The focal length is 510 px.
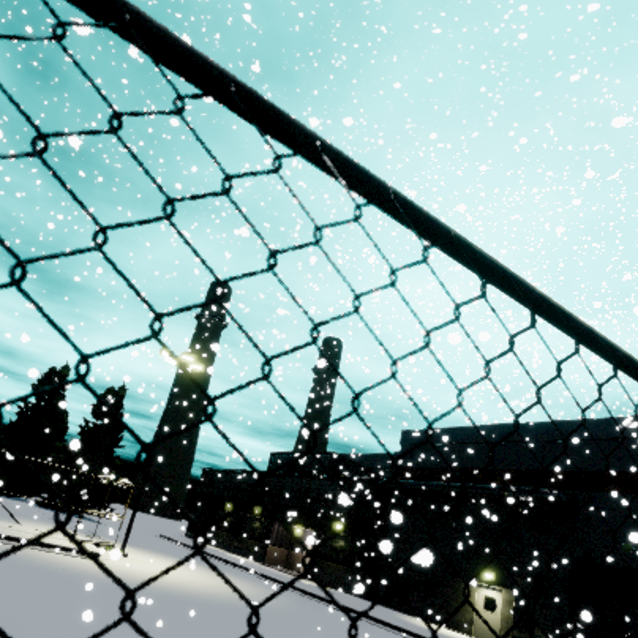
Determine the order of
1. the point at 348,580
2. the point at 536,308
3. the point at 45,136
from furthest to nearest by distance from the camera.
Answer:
the point at 348,580, the point at 536,308, the point at 45,136

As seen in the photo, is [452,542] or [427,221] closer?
[427,221]

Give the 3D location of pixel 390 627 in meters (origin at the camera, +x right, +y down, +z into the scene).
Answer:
(3.00, 13.24, 21.02)

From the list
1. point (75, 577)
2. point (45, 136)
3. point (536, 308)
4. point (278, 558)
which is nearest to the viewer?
point (45, 136)

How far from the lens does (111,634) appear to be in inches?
371

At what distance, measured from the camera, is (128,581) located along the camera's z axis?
16002mm

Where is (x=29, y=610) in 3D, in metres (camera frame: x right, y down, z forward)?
(-6.00, 6.03, 9.50)

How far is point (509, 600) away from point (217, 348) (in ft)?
75.5

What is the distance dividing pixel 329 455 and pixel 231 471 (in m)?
12.9

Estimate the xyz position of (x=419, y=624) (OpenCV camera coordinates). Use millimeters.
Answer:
(4700, 14652, 23645)

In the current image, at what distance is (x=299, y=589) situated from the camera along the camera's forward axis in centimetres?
2645

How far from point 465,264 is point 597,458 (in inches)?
1083

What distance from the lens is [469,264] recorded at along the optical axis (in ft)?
2.97

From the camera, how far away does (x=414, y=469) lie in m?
32.8

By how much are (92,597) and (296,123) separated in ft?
49.1

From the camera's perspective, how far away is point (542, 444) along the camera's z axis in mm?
26650

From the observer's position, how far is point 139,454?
1.64 ft

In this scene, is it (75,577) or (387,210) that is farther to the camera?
(75,577)

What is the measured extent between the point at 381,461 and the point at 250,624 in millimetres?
81775

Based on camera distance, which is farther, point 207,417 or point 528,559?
point 528,559

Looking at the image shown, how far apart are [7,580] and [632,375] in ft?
49.0

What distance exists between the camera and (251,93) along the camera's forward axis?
70cm

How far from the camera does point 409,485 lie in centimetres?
3066
